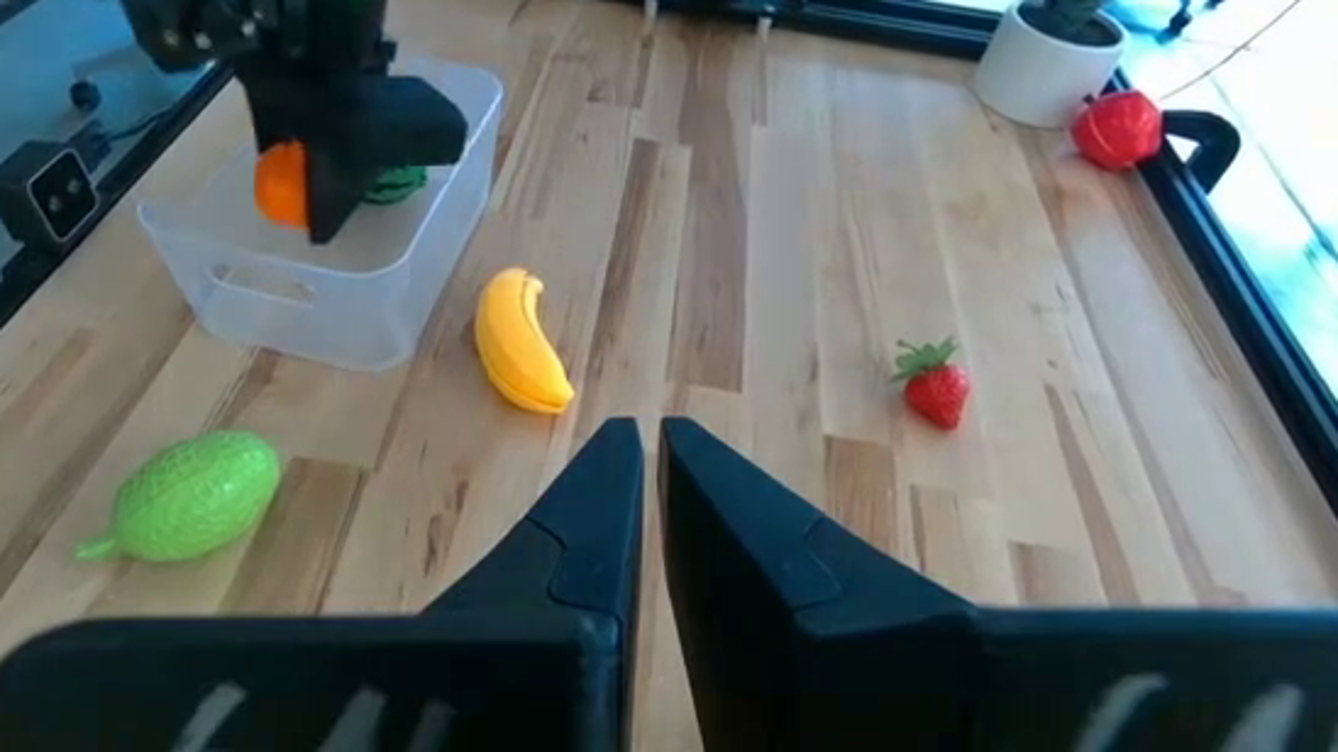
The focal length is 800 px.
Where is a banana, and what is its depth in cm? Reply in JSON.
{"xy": [526, 338], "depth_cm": 41.5}
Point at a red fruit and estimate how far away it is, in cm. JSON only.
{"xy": [1119, 125], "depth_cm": 61.4}
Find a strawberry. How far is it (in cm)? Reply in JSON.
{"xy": [933, 382], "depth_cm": 43.3}
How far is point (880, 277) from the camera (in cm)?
52.1
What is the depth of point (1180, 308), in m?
0.529
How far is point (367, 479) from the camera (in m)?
0.382
